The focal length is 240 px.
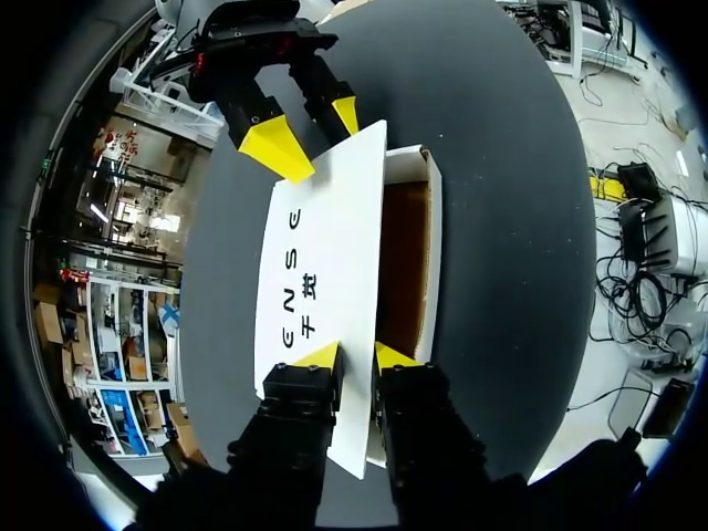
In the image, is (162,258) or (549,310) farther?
(162,258)

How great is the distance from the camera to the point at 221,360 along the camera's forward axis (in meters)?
0.30

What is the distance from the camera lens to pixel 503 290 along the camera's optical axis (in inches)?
4.74

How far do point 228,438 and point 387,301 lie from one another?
41.7 cm

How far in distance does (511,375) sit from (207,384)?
0.47m

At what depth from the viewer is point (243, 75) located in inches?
3.35

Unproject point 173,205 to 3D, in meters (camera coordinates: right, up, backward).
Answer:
(-3.701, 1.111, -3.572)

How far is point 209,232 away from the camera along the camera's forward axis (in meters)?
0.38

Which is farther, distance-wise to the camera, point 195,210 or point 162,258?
point 162,258

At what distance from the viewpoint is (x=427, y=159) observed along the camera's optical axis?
0.12 metres

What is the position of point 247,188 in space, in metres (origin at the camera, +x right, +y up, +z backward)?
(-0.161, 0.106, -0.309)

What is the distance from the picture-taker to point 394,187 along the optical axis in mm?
156

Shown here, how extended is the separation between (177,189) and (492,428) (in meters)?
5.23

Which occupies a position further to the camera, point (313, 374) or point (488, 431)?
point (488, 431)

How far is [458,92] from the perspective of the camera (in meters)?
0.15

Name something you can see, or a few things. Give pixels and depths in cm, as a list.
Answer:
- box (431, 254): 13.3 cm
- lid (322, 254): 12.3 cm

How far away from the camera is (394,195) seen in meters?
0.16
